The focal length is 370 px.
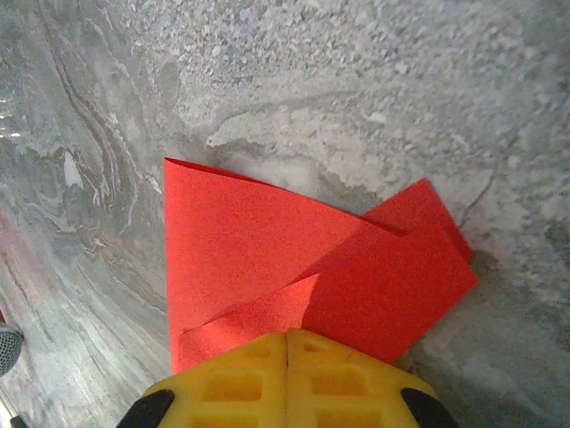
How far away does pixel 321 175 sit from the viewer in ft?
0.260

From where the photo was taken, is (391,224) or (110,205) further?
(110,205)

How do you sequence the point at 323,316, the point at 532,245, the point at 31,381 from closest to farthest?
the point at 532,245 → the point at 323,316 → the point at 31,381

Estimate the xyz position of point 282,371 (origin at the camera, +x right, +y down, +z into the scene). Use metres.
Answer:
(0.000, 0.030, 0.070)

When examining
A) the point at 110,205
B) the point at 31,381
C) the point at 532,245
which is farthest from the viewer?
the point at 31,381

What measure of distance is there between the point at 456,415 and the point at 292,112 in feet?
0.227

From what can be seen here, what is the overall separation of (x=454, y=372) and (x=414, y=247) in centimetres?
2.5

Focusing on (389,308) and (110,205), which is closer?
(389,308)

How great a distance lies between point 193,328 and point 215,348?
0.47 inches

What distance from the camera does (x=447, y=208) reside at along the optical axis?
6.3 centimetres

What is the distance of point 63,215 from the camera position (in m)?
0.196

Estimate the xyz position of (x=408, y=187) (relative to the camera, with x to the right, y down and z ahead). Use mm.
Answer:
(22, -5, 66)

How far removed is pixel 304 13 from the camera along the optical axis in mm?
73

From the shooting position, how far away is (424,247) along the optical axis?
0.065m

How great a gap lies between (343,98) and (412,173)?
0.020 m

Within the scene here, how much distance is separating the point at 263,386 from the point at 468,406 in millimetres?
38

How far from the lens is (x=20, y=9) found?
0.176m

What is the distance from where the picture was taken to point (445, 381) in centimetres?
7.0

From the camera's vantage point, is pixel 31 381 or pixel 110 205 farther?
pixel 31 381

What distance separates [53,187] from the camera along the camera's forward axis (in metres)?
0.199

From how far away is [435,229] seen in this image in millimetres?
63

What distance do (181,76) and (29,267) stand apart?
0.246m

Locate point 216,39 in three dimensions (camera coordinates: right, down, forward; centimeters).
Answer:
(-1.7, -4.4, 9.1)
